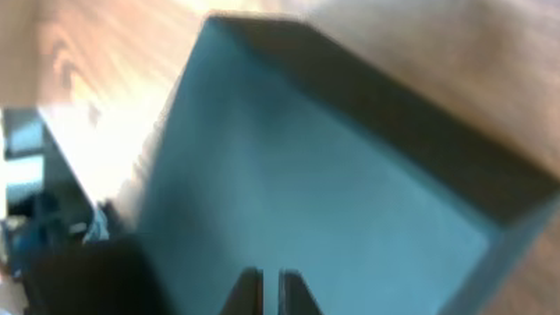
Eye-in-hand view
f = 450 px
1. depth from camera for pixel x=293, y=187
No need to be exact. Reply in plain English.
Depth: 238 millimeters.
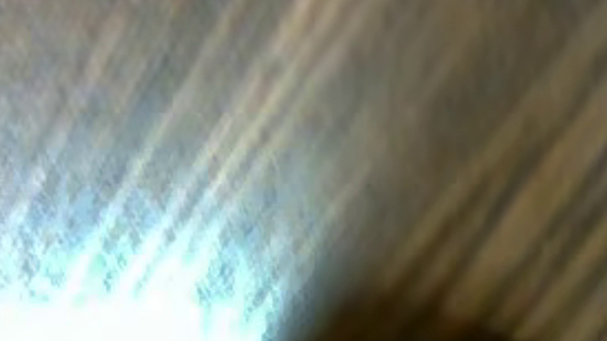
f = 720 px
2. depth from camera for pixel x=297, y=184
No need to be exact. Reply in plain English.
Depth: 89 millimeters.
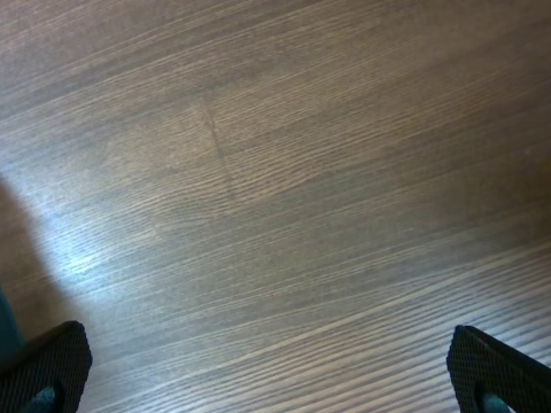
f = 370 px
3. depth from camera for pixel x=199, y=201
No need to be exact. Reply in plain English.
Depth: 320 millimeters.
